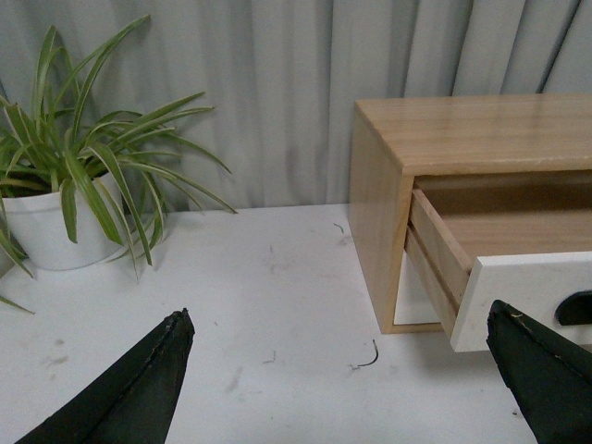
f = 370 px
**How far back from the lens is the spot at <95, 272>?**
54.2 centimetres.

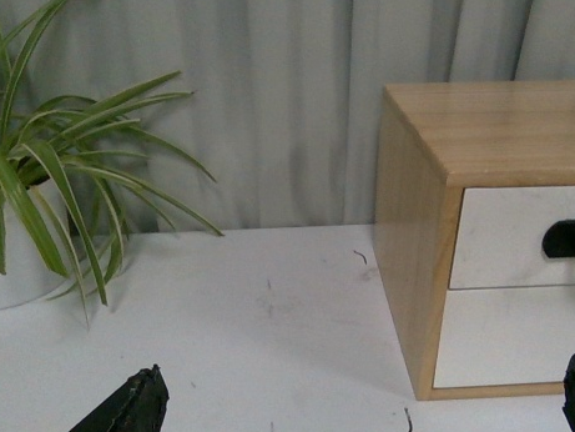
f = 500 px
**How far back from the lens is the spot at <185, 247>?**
66.3 centimetres.

